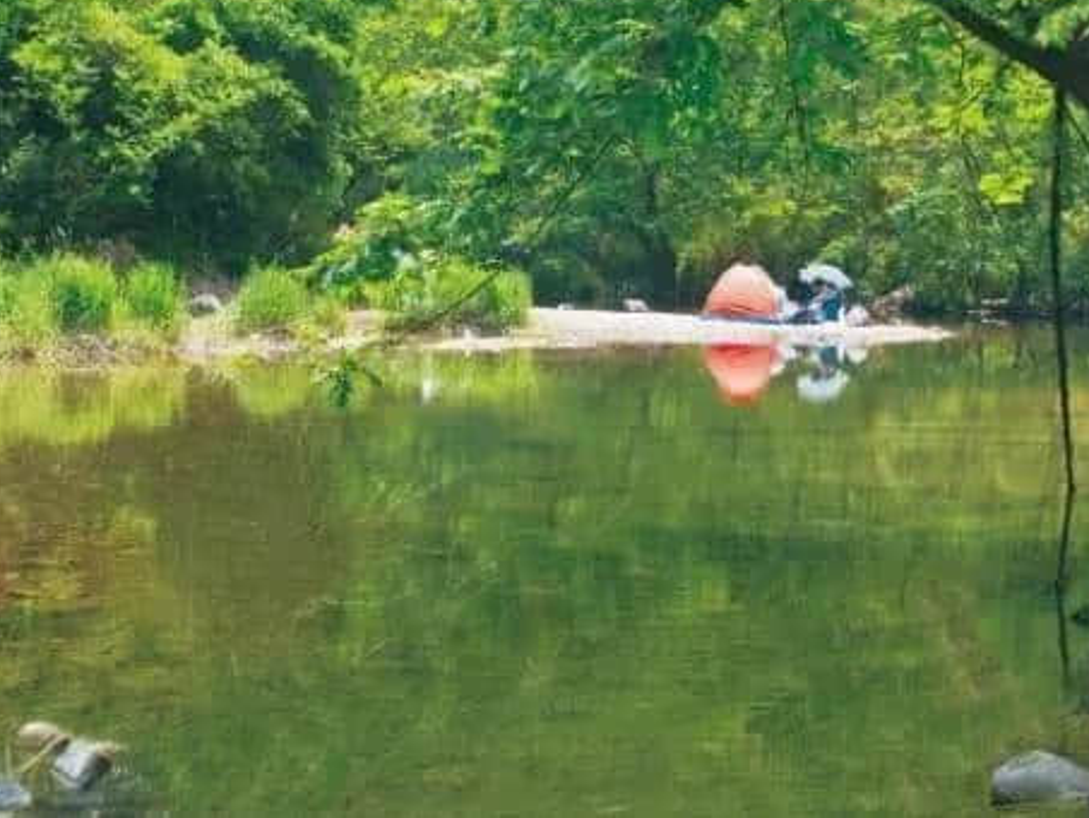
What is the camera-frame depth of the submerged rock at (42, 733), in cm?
1018.8
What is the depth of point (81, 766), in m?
9.72
